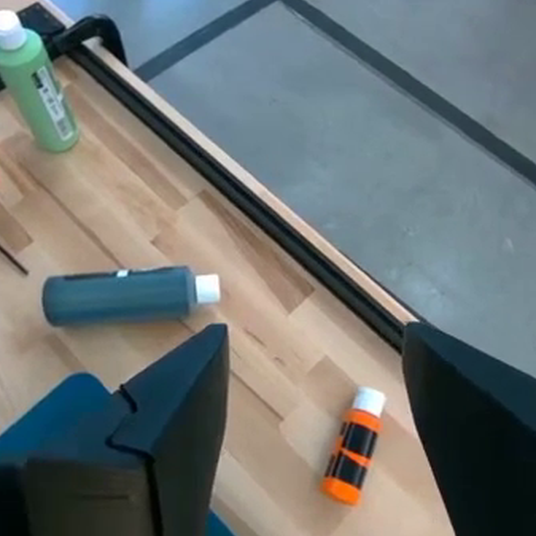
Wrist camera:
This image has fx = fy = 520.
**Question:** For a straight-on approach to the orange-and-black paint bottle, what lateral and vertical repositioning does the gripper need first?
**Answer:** right by 6.2 cm, down by 24.4 cm

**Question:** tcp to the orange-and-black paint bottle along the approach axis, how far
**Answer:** roughly 28.1 cm

